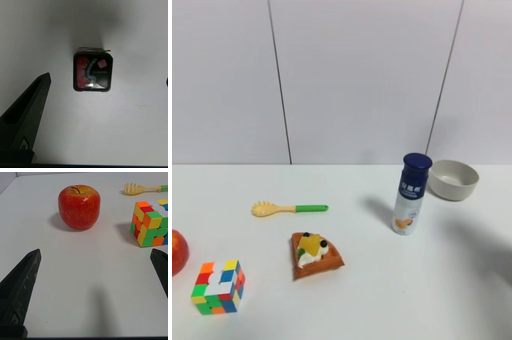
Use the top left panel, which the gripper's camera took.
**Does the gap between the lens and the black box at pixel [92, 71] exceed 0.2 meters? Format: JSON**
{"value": false}

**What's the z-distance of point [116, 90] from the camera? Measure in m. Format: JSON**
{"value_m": 0.259}

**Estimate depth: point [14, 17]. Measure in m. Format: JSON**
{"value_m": 0.225}

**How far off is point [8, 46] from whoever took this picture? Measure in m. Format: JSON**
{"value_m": 0.235}

